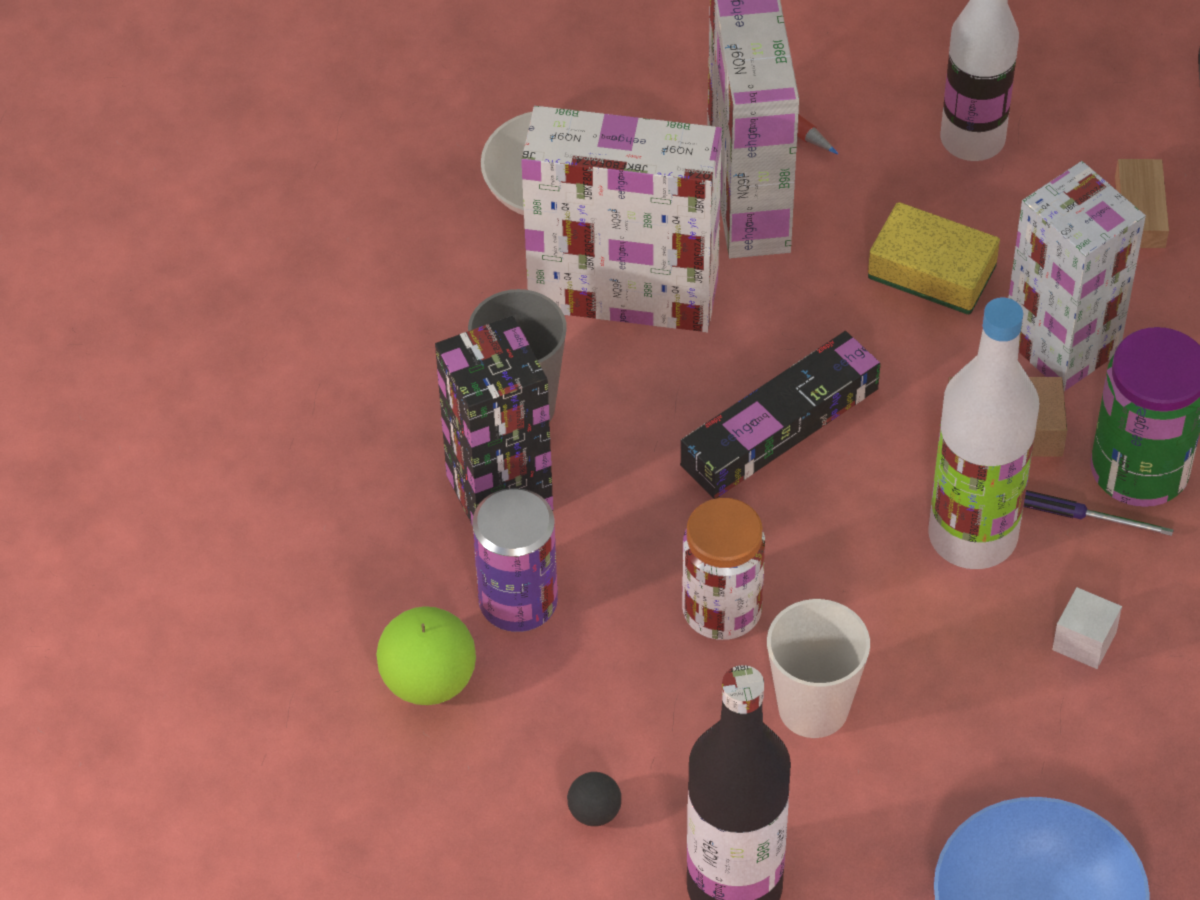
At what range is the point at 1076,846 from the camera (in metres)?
2.621

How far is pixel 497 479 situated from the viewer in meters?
2.764

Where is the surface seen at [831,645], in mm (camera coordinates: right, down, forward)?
(187, 158, 2696)

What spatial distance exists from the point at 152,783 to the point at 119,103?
0.732 meters

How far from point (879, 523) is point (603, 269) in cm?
32.8

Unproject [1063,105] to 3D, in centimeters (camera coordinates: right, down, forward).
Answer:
(43.0, -31.9, 309.3)

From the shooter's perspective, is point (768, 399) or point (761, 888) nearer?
point (761, 888)

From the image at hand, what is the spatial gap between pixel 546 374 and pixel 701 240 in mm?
177

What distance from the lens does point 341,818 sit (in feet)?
8.748

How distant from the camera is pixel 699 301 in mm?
2910

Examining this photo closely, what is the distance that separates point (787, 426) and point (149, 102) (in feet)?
2.324

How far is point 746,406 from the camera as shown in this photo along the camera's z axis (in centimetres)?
284.8

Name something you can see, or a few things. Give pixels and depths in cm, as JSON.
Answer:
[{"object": "block", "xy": [1145, 196], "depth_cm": 299.6}, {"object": "sponge", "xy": [933, 258], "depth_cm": 294.0}]

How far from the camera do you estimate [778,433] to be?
2836 millimetres

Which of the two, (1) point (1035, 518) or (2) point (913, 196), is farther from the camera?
(2) point (913, 196)

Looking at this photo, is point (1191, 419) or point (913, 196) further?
point (913, 196)

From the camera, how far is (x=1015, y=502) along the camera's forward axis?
273.5 cm

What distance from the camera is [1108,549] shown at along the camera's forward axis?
2.806 metres
